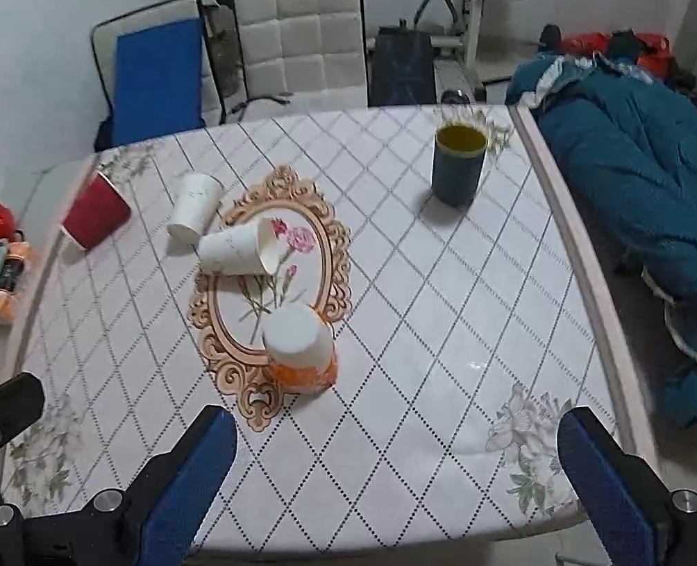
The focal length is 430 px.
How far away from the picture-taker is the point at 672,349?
3.764 feet

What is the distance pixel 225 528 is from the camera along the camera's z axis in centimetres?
38.0

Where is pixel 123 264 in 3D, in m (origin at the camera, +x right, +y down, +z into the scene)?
(-0.343, -0.029, 0.585)

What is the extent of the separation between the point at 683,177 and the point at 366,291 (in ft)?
4.14

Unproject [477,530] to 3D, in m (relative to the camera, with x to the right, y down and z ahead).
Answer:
(0.122, 0.246, 0.358)

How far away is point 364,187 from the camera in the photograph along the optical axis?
0.62 metres

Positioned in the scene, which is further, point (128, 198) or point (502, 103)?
point (502, 103)

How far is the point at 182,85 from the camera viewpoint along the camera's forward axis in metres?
1.10

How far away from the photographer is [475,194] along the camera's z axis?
60.4cm

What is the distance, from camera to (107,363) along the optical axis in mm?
497

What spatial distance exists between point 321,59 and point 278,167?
0.77 metres

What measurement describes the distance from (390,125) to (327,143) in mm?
116

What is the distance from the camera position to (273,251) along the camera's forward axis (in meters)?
0.56

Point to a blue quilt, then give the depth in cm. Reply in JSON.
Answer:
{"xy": [691, 238], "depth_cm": 88.6}

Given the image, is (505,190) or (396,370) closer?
(396,370)

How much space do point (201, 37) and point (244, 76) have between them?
21.7 cm

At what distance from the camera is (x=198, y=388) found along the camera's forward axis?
0.47 metres

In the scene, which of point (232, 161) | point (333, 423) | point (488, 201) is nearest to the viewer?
point (333, 423)
